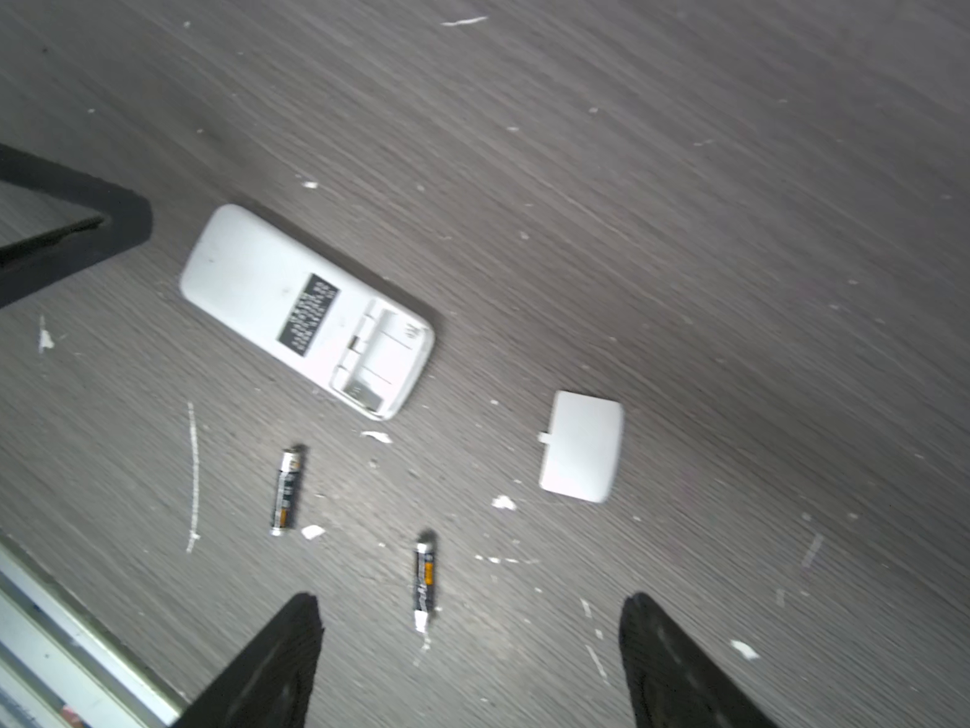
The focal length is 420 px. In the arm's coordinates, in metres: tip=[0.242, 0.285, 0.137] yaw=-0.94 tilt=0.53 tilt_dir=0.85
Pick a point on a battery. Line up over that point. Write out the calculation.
Battery: pixel (290, 473)
Where the gripper would land: (500, 491)
Gap right in the picture ≈ -0.112 m
Gap up in the picture ≈ 0.008 m
Picture right, in the arm's axes = (cos(yaw), sin(yaw)) = (cos(-0.94), sin(-0.94)) = (0.590, -0.808)
Picture up, in the arm's axes = (-sin(yaw), cos(yaw)) = (0.808, 0.590)
Move = gap right * picture right + gap up * picture up = -0.112 * (0.590, -0.808) + 0.008 * (0.808, 0.590) = (-0.060, 0.095) m
Goal = tip + move = (0.242, 0.285) + (-0.060, 0.095) = (0.182, 0.380) m
Distance to move = sqrt((-0.060)^2 + 0.095^2) = 0.112 m
Lined up to begin with (within 0.02 m)? 0.112 >= 0.02, so no
